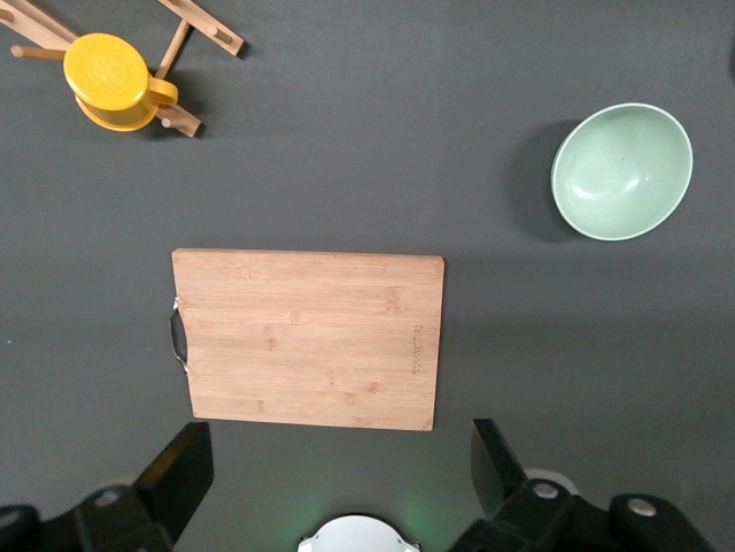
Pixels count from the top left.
**Question:** How far off is point (338,397) from whoever took this picture? (Unit: millimeters) No need to be exact. Answer in JSON.
**Answer:** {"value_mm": 588}

**Question:** How far off is point (664,194) from whoever took this picture? (Unit: millimeters) No need to be exact. Answer in JSON.
**Answer:** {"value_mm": 456}

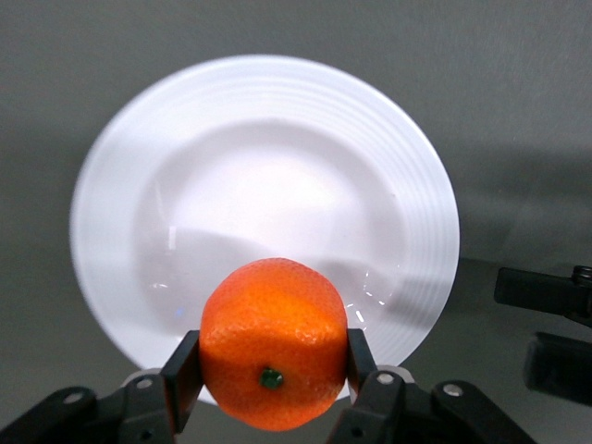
**Question:** How far off is point (375,358) from whoever took this picture? (Unit: millimeters) No need to be exact. Answer in JSON.
**Answer:** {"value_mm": 241}

**Question:** How far off is point (260,153) from whoever took this picture? (Unit: millimeters) No need to be exact. Answer in JSON.
**Answer:** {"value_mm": 211}

